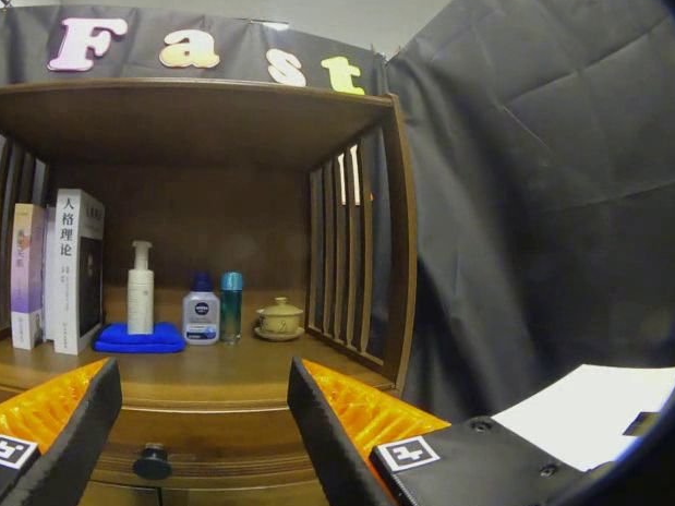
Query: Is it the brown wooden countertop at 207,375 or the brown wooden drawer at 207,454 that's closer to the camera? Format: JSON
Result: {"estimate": "brown wooden drawer"}
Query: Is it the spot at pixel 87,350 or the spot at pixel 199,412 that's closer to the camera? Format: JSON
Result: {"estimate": "spot at pixel 199,412"}
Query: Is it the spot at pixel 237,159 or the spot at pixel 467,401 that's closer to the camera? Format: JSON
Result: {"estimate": "spot at pixel 237,159"}
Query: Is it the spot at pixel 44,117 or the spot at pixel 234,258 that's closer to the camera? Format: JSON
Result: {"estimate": "spot at pixel 44,117"}
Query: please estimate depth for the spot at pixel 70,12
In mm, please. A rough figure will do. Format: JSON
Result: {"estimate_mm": 815}
